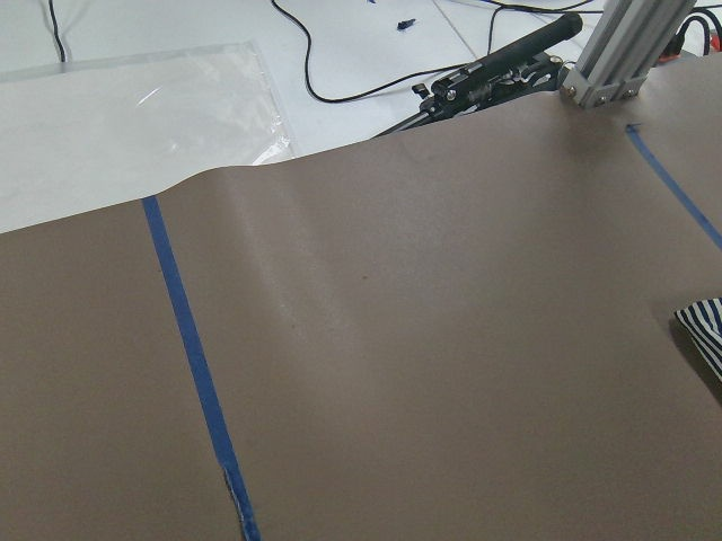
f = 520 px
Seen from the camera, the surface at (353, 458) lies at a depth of 305 mm.
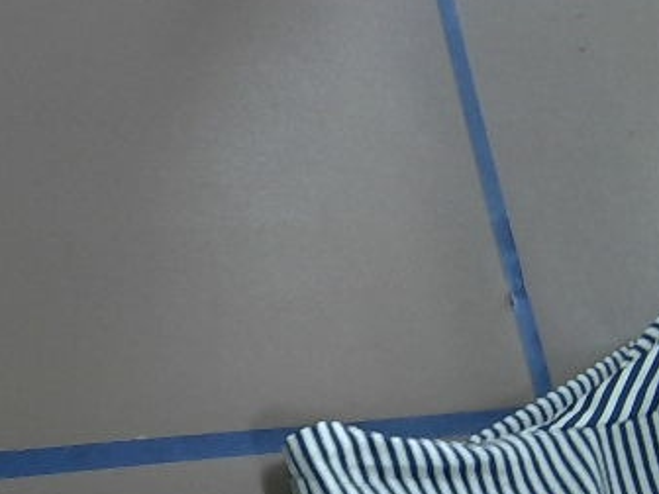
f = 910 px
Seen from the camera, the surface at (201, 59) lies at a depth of 407 mm.
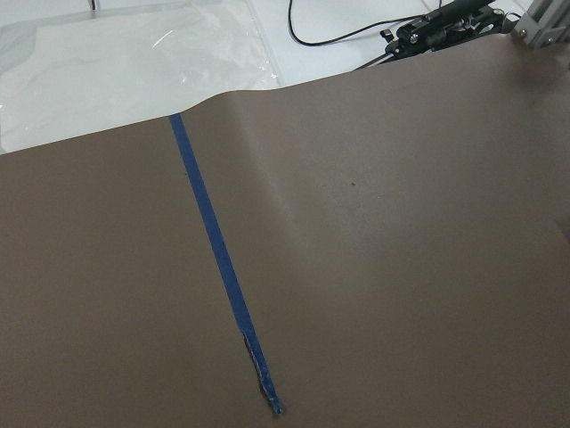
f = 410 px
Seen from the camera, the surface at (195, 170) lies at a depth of 340 mm.
